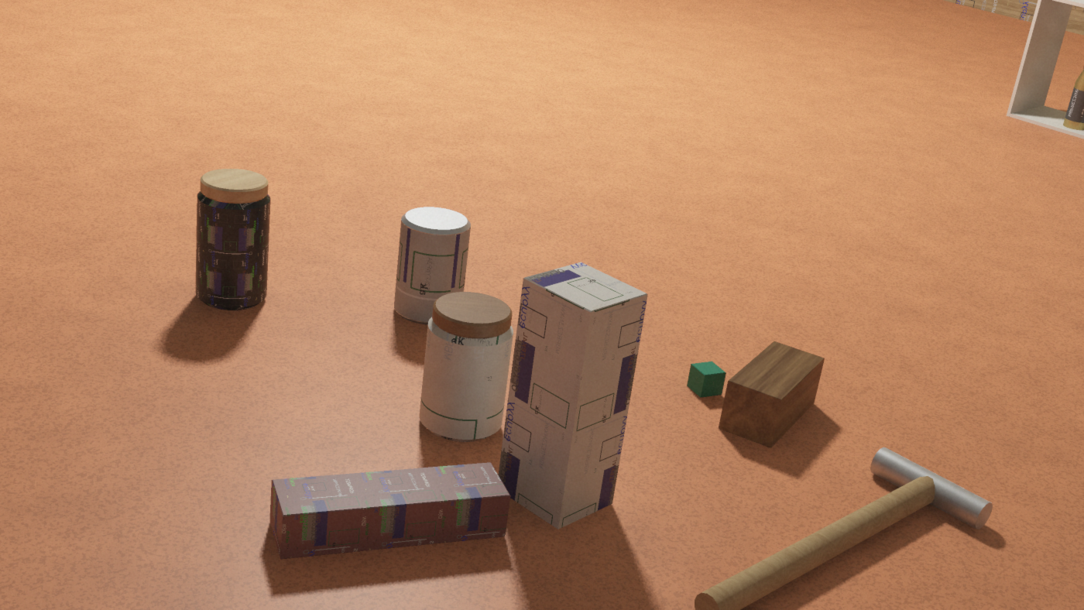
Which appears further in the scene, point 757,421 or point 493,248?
point 493,248

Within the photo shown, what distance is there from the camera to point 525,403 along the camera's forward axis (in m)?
1.066

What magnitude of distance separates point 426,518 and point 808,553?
306 millimetres

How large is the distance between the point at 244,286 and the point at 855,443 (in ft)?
2.104

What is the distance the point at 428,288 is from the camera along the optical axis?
4.516 feet

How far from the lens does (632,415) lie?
126.8 centimetres

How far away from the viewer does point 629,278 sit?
5.215 feet

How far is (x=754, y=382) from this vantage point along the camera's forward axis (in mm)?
1247

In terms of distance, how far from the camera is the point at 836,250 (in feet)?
5.818

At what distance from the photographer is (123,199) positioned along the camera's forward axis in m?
1.623

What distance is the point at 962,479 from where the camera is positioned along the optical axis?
123.2 cm

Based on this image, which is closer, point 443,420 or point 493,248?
point 443,420

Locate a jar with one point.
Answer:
(466, 366)

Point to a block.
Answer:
[706, 379]

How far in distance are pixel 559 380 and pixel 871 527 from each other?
0.987 feet

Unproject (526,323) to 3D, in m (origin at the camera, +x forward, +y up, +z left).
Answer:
(1.044, -0.015, 0.012)

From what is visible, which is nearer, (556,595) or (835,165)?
(556,595)

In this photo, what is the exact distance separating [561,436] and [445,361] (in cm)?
15.5

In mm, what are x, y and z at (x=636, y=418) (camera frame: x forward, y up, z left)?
(1263, -110, -91)
